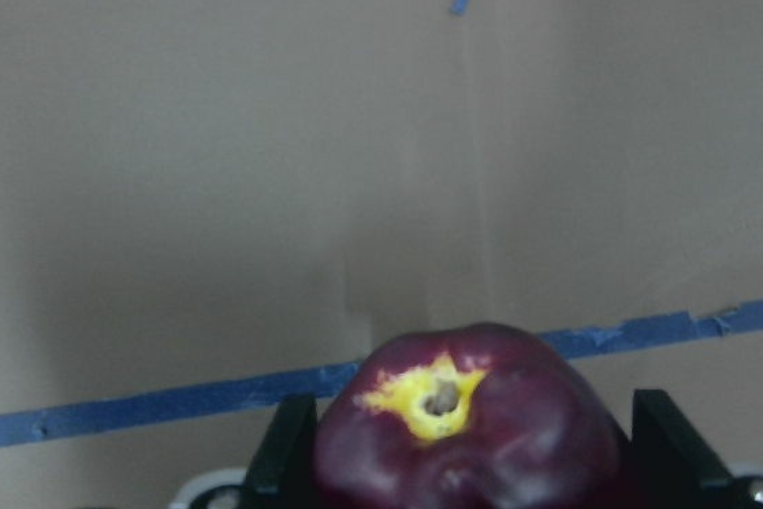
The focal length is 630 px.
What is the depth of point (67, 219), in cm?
17.1
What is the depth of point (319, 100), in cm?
17.1
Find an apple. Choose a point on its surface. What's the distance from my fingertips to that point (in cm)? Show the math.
Where the fingertips would meet: pixel (471, 414), depth ≈ 16.0 cm
Apple: pixel (471, 418), depth ≈ 14.0 cm
Forward = object depth - fingertip depth = 14.0 - 16.0 = -2.0 cm
Right of the fingertips ≈ -0.2 cm
Down from the fingertips ≈ -0.6 cm
Straight-line distance = √(forward² + right² + down²) = √((-2.0)² + (-0.2)² + (-0.6)²) = 2.1 cm
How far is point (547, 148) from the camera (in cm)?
17.7
